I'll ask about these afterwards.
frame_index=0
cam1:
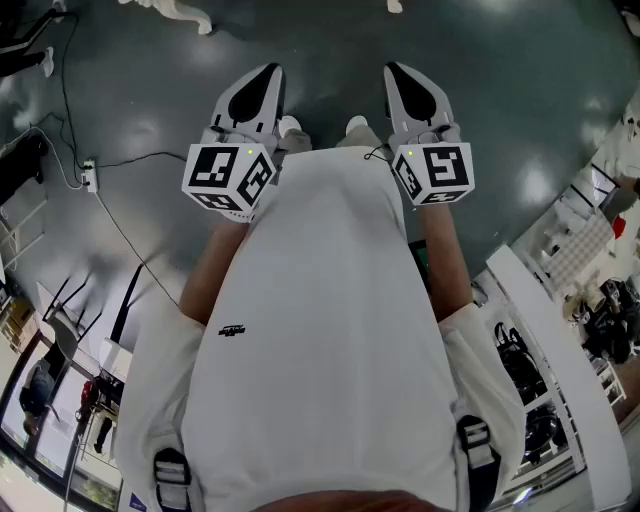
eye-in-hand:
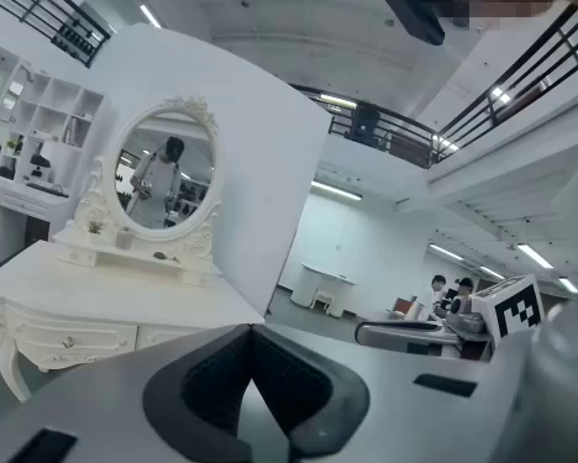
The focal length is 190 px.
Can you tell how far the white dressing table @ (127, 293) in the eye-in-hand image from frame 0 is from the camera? approximately 18.9 inches
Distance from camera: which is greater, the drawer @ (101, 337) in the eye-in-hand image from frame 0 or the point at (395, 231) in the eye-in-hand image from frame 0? the point at (395, 231) in the eye-in-hand image from frame 0
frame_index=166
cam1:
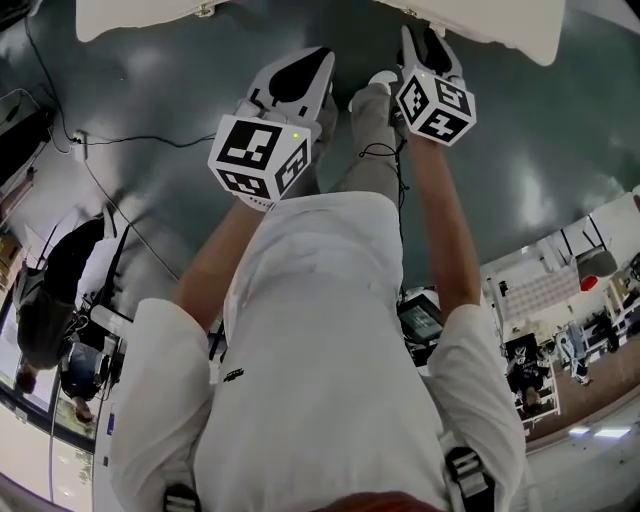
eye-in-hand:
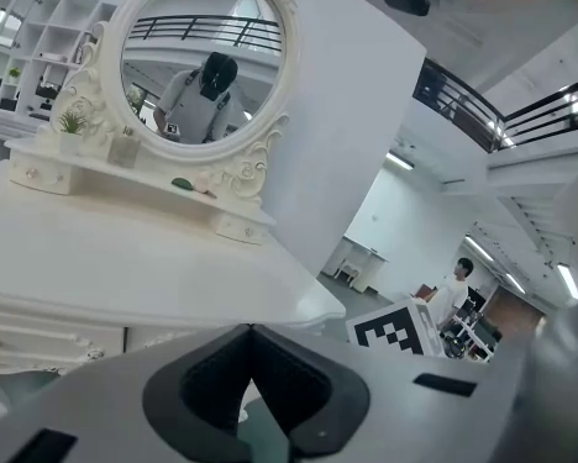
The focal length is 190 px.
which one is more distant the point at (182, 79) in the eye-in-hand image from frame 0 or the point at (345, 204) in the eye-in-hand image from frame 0 the point at (345, 204) in the eye-in-hand image from frame 0
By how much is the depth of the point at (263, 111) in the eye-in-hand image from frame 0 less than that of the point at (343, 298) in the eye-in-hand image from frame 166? 62.0 inches
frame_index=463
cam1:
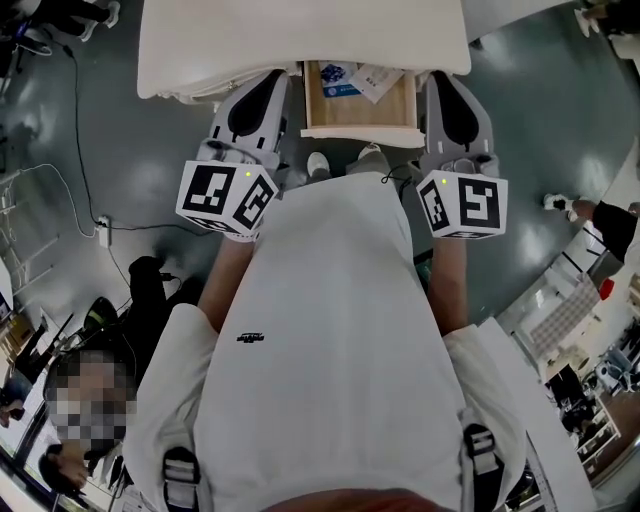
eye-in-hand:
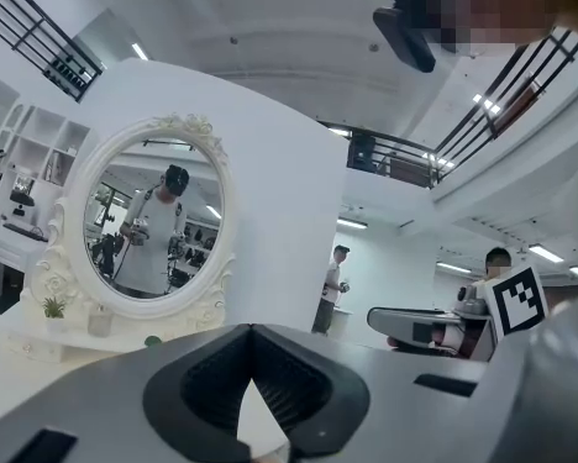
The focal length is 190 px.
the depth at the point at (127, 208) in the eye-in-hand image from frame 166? approximately 14.1 inches
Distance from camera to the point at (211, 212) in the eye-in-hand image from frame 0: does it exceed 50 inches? no
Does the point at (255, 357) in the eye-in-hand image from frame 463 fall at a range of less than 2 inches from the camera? no
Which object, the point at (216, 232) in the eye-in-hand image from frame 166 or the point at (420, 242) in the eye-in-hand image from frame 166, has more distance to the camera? the point at (420, 242) in the eye-in-hand image from frame 166
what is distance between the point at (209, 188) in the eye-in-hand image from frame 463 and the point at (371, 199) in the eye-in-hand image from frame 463 approximately 108.5 inches
